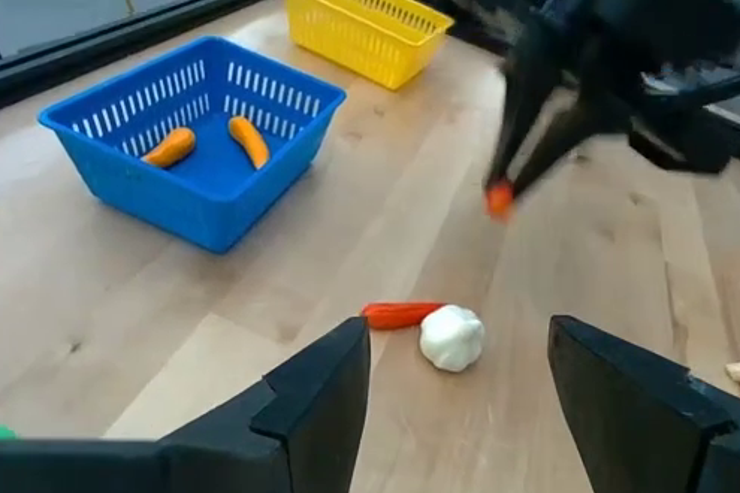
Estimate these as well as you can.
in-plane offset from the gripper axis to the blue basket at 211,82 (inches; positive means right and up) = [-6.4, 2.3]
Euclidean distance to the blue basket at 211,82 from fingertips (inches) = 13.2
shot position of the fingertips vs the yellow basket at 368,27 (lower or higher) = lower
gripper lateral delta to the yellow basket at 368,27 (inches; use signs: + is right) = -2.1
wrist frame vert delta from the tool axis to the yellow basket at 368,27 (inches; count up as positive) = 4.2
